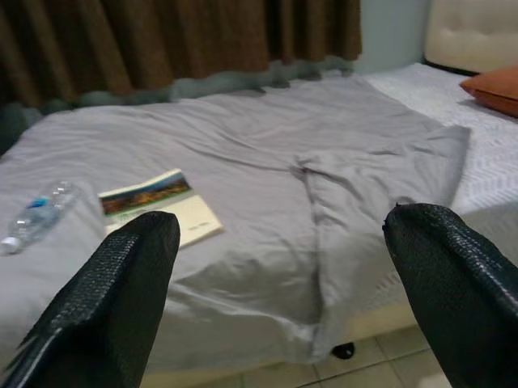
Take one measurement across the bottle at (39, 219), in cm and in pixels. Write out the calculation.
Real span ≈ 6.1 cm
Edges: (27, 207), (49, 229)
Span in pixels = √((49 − 27)² + (229 − 207)²) = 31 px
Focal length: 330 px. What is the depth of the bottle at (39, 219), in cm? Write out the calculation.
Distance from the camera = focal length × real span / span in pixels = 330 × 6.1 / 31 = 64.9 cm
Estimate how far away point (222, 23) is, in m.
1.21
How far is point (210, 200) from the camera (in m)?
0.71
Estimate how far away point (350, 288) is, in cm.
56.6
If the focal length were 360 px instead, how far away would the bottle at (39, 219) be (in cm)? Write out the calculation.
Distance from the camera = focal length × real span / span in pixels = 360 × 6.1 / 31 = 70.8 cm
